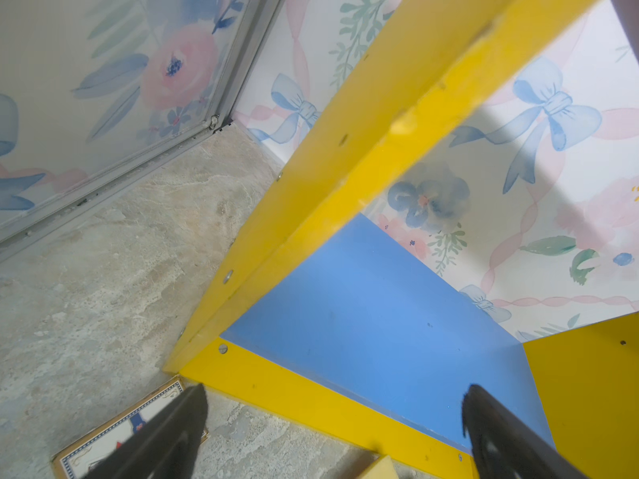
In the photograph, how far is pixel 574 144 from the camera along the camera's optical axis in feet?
1.302

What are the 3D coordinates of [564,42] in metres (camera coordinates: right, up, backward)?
(0.325, 0.243, -0.341)

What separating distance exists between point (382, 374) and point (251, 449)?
155 millimetres

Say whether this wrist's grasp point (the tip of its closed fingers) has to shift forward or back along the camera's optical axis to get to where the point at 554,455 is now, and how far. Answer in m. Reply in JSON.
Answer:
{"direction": "back", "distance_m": 0.035}

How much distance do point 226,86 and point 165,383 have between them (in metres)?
0.434

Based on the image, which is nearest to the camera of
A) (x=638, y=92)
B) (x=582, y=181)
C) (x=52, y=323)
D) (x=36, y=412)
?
(x=36, y=412)

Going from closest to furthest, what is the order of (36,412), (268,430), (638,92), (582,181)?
(36,412) → (268,430) → (638,92) → (582,181)

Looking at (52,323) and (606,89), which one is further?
(606,89)

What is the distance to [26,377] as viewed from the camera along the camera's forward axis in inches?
8.53

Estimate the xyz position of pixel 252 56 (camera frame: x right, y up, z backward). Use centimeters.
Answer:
(-10.7, 27.7, -44.8)

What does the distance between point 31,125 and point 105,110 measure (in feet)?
0.248

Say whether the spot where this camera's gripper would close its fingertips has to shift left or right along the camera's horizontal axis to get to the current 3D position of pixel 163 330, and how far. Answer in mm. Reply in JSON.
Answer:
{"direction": "left", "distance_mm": 164}

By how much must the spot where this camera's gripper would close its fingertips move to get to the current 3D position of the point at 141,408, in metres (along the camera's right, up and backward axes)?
(-0.158, -0.084, -0.146)

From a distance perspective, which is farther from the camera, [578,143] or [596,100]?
[578,143]

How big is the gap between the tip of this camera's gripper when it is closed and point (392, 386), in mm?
186

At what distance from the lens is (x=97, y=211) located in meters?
0.302

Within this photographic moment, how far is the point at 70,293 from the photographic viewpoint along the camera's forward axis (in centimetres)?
25.6

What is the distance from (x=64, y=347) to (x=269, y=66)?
1.474ft

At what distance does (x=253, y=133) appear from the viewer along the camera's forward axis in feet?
1.786

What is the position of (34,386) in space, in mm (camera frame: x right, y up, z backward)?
(-219, -106, -217)

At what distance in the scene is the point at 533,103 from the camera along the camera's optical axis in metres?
0.386

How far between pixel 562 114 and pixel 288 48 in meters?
0.432

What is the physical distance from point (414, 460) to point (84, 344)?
1.346ft

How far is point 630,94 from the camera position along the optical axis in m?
0.347

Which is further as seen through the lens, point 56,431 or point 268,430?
point 268,430

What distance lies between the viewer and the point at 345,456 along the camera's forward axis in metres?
0.321

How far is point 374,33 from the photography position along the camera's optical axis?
39.8cm
